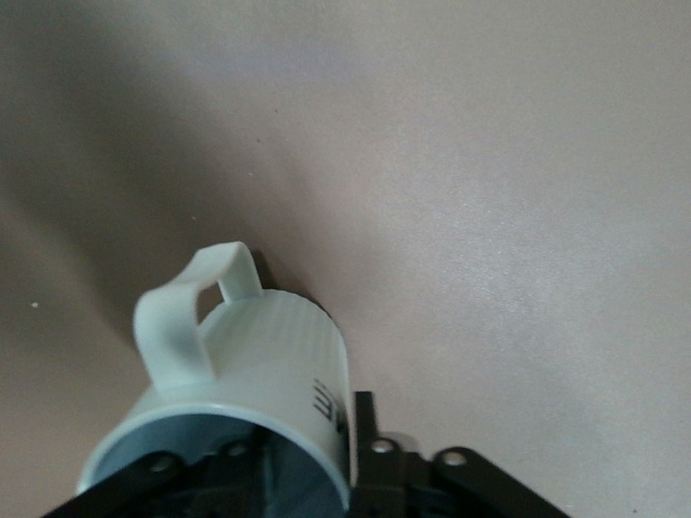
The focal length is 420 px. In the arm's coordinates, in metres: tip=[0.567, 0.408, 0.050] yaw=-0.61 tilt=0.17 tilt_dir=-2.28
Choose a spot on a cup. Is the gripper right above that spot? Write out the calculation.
Cup: pixel (244, 379)
Spot straight below the gripper: (327, 353)
Gap right in the image ~ -0.019 m
Gap up in the image ~ 0.034 m (measured in the arm's xy plane; from this camera angle, the point appears below the landing spot)
Image right, in the arm's axes = (cos(yaw), sin(yaw)) = (cos(-0.61), sin(-0.61)) = (0.820, -0.573)
Image up, in the arm's axes = (-sin(yaw), cos(yaw)) = (0.573, 0.820)
Move = gap right * image right + gap up * image up = -0.019 * (0.820, -0.573) + 0.034 * (0.573, 0.820) = (0.004, 0.039) m
Target = tip + move = (0.567, 0.408) + (0.004, 0.039) = (0.571, 0.447) m
Distance to move = sqrt(0.004**2 + 0.039**2) = 0.039 m
Lined up (within 0.02 m)? 0.039 >= 0.02, so no
